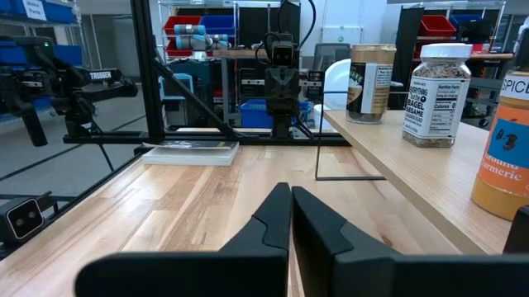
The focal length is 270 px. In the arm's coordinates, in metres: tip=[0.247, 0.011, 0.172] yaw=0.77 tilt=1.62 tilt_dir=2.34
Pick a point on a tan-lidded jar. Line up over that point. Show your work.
Tan-lidded jar: at (372, 56)
Going straight down, the gripper lands: below the picture
Gap right in the picture ≈ 0.135 m
Gap up in the picture ≈ 0.288 m
Picture right, in the arm's axes = (cos(yaw), sin(yaw)) = (cos(0.77), sin(0.77)) = (0.718, 0.696)
Picture up, in the arm's axes = (-sin(yaw), cos(yaw)) = (-0.696, 0.718)
Move = gap right · picture right + gap up · picture up = 0.135 · (0.718, 0.696) + 0.288 · (-0.696, 0.718) = (-0.104, 0.301) m
Target = tip + move = (0.247, 0.011) + (-0.104, 0.301) = (0.143, 0.312) m
Length of the move = √((-0.104)² + 0.301²) = 0.318 m
Lined up before the move (within 0.02 m)? 0.318 ≥ 0.02, so no
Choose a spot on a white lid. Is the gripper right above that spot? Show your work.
White lid: at (458, 50)
Going straight down, the gripper lands: below the picture
Gap right in the picture ≈ 0.177 m
Gap up in the picture ≈ 0.178 m
Picture right, in the arm's axes = (cos(yaw), sin(yaw)) = (cos(0.77), sin(0.77)) = (0.718, 0.696)
Picture up, in the arm's axes = (-sin(yaw), cos(yaw)) = (-0.696, 0.718)
Move = gap right · picture right + gap up · picture up = 0.177 · (0.718, 0.696) + 0.178 · (-0.696, 0.718) = (0.003, 0.251) m
Target = tip + move = (0.247, 0.011) + (0.003, 0.251) = (0.250, 0.262) m
Length of the move = √(0.003² + 0.251²) = 0.251 m
Lined up (within 0.02 m)? 0.251 ≥ 0.02, so no
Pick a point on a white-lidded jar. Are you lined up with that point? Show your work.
White-lidded jar: at (440, 82)
Going straight down, the gripper lands: below the picture
Gap right in the picture ≈ 0.166 m
Gap up in the picture ≈ 0.178 m
Picture right, in the arm's axes = (cos(yaw), sin(yaw)) = (cos(0.77), sin(0.77)) = (0.718, 0.696)
Picture up, in the arm's axes = (-sin(yaw), cos(yaw)) = (-0.696, 0.718)
Move = gap right · picture right + gap up · picture up = 0.166 · (0.718, 0.696) + 0.178 · (-0.696, 0.718) = (-0.005, 0.243) m
Target = tip + move = (0.247, 0.011) + (-0.005, 0.243) = (0.242, 0.254) m
Length of the move = √((-0.005)² + 0.243²) = 0.243 m
Lined up (within 0.02 m)? 0.243 ≥ 0.02, so no
